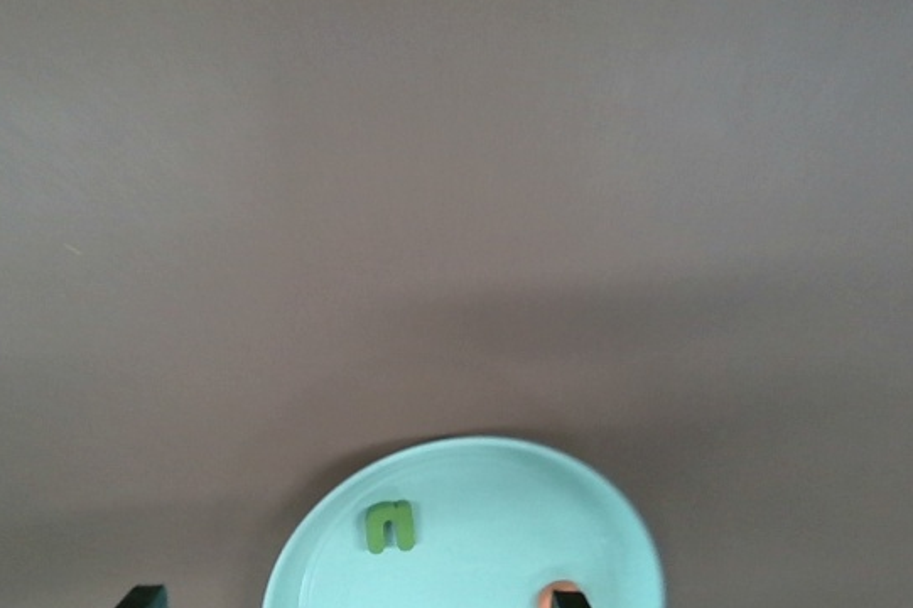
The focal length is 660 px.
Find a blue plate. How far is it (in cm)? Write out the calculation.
Position in the image: (513, 517)
Opposite edges: (264, 603), (662, 603)
Apparent size = 662 - 264 = 398 px
Real size ~ 19.7 cm
Depth = focal length * real size / apparent size = 660 * 19.7 / 398 = 32.7 cm
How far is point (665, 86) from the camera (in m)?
0.296
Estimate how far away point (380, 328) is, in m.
0.308
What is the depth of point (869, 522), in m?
0.356
